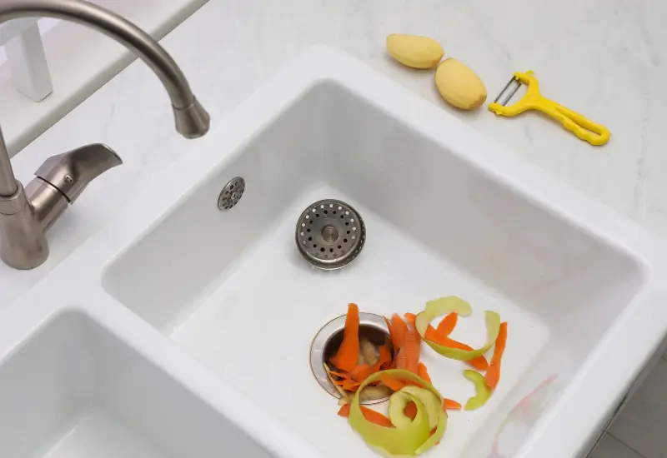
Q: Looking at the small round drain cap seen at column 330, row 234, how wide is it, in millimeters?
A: About 80 mm
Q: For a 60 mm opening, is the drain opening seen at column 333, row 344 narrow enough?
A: No
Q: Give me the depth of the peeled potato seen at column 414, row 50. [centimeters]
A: About 134.0 cm
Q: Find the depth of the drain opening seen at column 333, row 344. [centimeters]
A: About 133.4 cm
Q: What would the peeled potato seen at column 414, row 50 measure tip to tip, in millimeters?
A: About 63 mm
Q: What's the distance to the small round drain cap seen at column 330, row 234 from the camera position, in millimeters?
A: About 1379 mm
